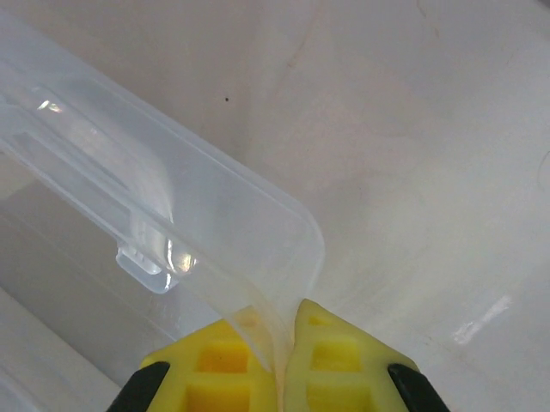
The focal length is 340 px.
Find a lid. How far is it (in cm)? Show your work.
Pixel: (193, 221)
Endpoints: (111, 234), (182, 127)
Apparent size = √((182 - 111)² + (234 - 127)²) = 128 px
Actual size ≈ 8.5 cm
Distance from the camera = focal length · actual size / apparent size = 340 · 8.5 / 128 = 22.6 cm
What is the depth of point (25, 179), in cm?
23.4
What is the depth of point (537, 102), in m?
0.172
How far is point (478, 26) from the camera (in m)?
0.177
